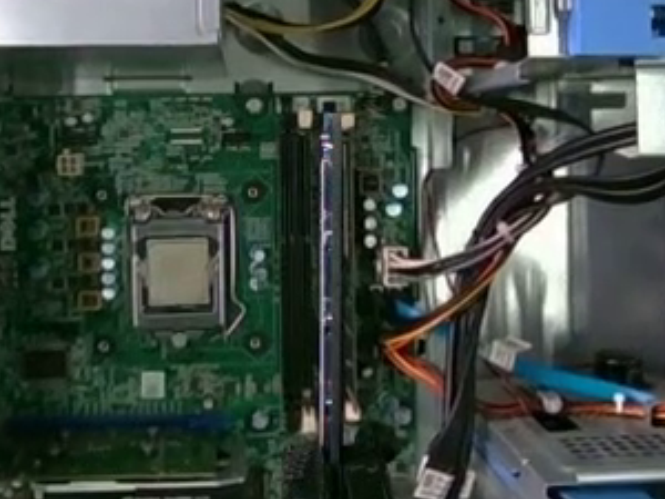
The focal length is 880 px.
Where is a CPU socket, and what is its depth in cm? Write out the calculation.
Position in the image: (182, 236)
Edges: (179, 196), (179, 329)
Span in pixels = 329 - 196 = 133 px
Actual span ≈ 6.5 cm
Depth = focal length * actual span / span in pixels = 880 * 6.5 / 133 = 43.0 cm
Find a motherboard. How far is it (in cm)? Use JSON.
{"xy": [138, 375], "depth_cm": 43.8}
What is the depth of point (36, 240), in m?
0.431
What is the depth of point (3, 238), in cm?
43.6
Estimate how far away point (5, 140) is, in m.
0.436
